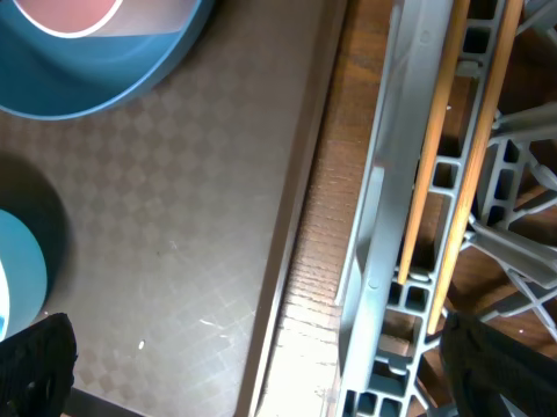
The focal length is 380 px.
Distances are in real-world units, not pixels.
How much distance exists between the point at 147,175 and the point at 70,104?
64 mm

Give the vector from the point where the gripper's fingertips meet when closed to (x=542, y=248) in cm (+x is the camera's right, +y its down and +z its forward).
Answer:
(10.1, -2.0, 4.6)

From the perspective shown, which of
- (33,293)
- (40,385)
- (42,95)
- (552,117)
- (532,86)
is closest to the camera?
(40,385)

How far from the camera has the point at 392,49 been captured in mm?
180

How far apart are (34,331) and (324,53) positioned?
0.20 meters

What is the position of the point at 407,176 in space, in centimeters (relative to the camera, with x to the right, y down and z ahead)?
(4.0, -1.0, 12.1)

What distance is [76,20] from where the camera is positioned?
23.3 centimetres

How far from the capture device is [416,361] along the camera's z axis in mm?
210

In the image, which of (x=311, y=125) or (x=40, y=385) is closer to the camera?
(x=40, y=385)

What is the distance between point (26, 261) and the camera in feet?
0.80

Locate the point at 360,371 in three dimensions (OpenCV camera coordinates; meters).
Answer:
(0.028, 0.056, 0.132)

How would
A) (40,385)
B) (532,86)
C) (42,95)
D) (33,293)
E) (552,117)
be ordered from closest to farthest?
(40,385) → (552,117) → (532,86) → (42,95) → (33,293)

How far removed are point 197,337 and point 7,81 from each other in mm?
207

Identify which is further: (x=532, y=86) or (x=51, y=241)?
(x=51, y=241)

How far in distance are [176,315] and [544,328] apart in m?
0.22

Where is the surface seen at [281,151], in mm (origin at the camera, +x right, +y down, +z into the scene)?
(1, -34, 227)

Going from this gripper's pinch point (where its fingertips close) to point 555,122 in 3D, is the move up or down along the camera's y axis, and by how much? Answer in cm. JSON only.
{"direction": "up", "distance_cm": 6.5}

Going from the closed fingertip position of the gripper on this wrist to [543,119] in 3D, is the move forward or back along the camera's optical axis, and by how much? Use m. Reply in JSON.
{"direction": "forward", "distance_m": 0.053}

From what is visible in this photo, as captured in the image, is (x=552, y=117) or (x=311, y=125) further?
(x=311, y=125)

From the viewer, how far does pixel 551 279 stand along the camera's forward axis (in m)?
0.12

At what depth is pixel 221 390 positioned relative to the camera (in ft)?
0.83

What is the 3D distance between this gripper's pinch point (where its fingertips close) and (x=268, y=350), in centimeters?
15.3

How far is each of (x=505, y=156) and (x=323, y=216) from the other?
97 mm

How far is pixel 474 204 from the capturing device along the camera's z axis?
0.20 metres

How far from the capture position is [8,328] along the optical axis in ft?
0.75

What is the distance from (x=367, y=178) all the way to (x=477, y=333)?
13.1cm

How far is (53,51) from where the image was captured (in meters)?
0.25
